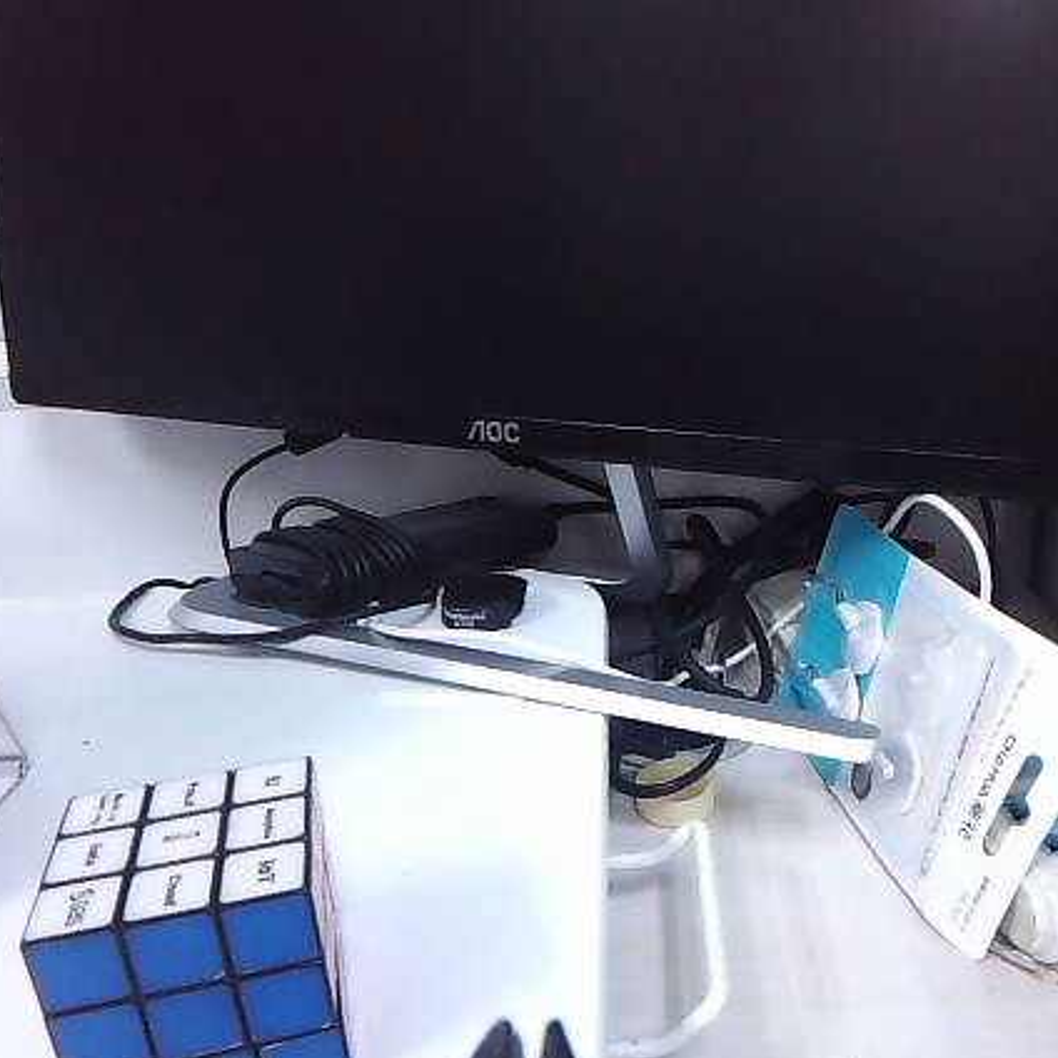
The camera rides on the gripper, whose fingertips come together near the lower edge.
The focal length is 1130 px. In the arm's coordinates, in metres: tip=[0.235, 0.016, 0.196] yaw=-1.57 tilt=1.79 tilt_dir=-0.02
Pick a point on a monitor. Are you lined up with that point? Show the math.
Monitor: at (650, 223)
Going straight down, the gripper lands: below the picture
Gap right in the picture ≈ 0.012 m
Gap up in the picture ≈ 0.361 m
Picture right, in the arm's axes = (cos(yaw), sin(yaw)) = (cos(-1.57), sin(-1.57)) = (0.001, -1.000)
Picture up, in the arm's axes = (-sin(yaw), cos(yaw)) = (1.000, 0.001)
Move = gap right * picture right + gap up * picture up = 0.012 * (0.001, -1.000) + 0.361 * (1.000, 0.001) = (0.361, -0.012) m
New position = tip + move = (0.235, 0.016) + (0.361, -0.012) = (0.596, 0.004) m
Distance to move = sqrt(0.361^2 + (-0.012)^2) = 0.361 m
Lined up (within 0.02 m)? 0.361 >= 0.02, so no
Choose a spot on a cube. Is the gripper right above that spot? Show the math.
Cube: at (193, 944)
Going straight down, the gripper lands: below the picture
Gap right in the picture ≈ -0.091 m
Gap up in the picture ≈ 0.124 m
Picture right, in the arm's axes = (cos(yaw), sin(yaw)) = (cos(-1.57), sin(-1.57)) = (0.001, -1.000)
Picture up, in the arm's axes = (-sin(yaw), cos(yaw)) = (1.000, 0.001)
Move = gap right * picture right + gap up * picture up = -0.091 * (0.001, -1.000) + 0.124 * (1.000, 0.001) = (0.124, 0.091) m
New position = tip + move = (0.235, 0.016) + (0.124, 0.091) = (0.359, 0.107) m
Distance to move = sqrt(0.124^2 + 0.091^2) = 0.154 m
Lined up (within 0.02 m)? 0.154 >= 0.02, so no
